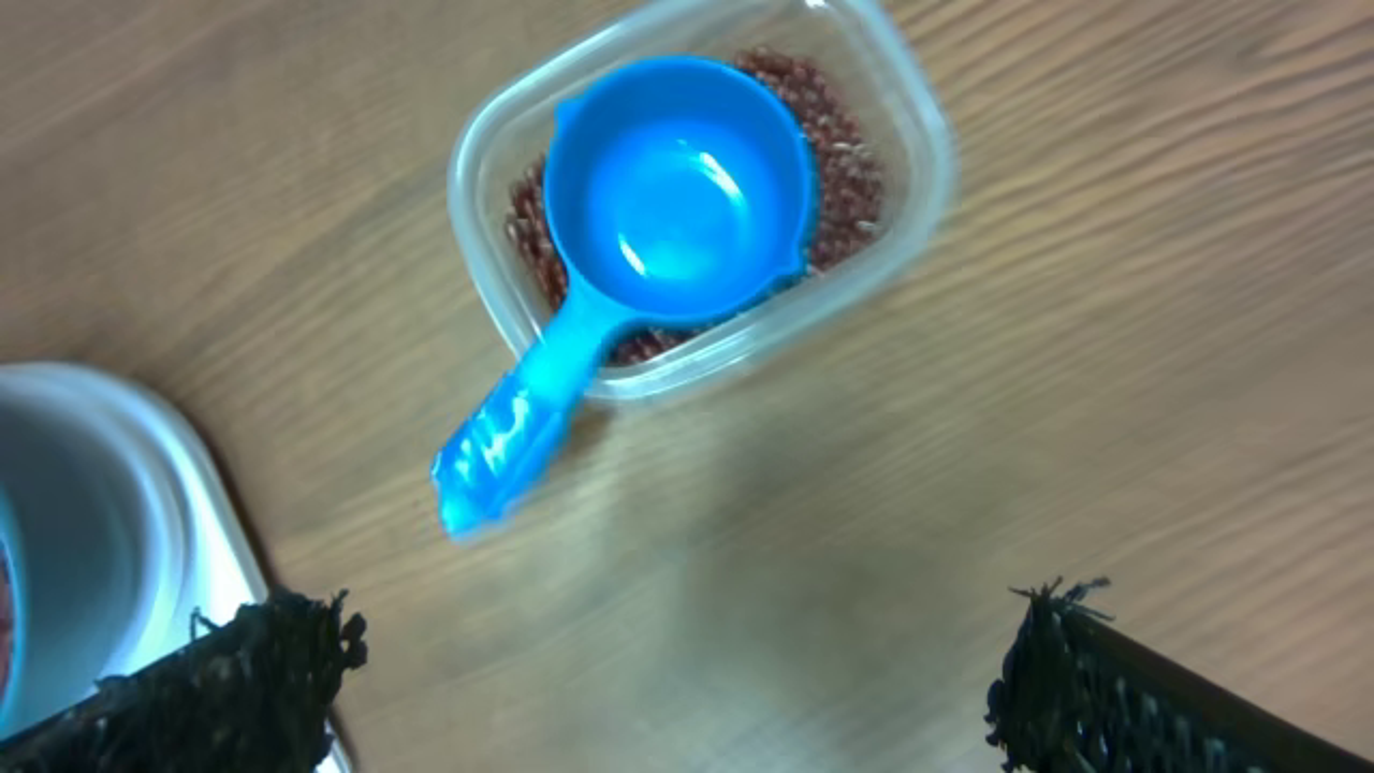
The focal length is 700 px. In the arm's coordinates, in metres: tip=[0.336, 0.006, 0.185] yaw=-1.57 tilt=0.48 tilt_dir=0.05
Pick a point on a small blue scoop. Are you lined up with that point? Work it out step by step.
Small blue scoop: pixel (679, 174)
Spot straight below the gripper: (695, 487)
Error right in the image ~ -0.006 m
Error up in the image ~ 0.119 m
Image right, in the arm's axes = (cos(yaw), sin(yaw)) = (cos(-1.57), sin(-1.57)) = (0.001, -1.000)
Image up, in the arm's axes = (-sin(yaw), cos(yaw)) = (1.000, 0.001)
Move = error right * image right + error up * image up = -0.006 * (0.001, -1.000) + 0.119 * (1.000, 0.001) = (0.119, 0.006) m
Goal = tip + move = (0.336, 0.006) + (0.119, 0.006) = (0.455, 0.012) m
Distance to move = sqrt(0.119**2 + 0.006**2) = 0.119 m
Lined up (within 0.02 m)? 0.119 >= 0.02, so no
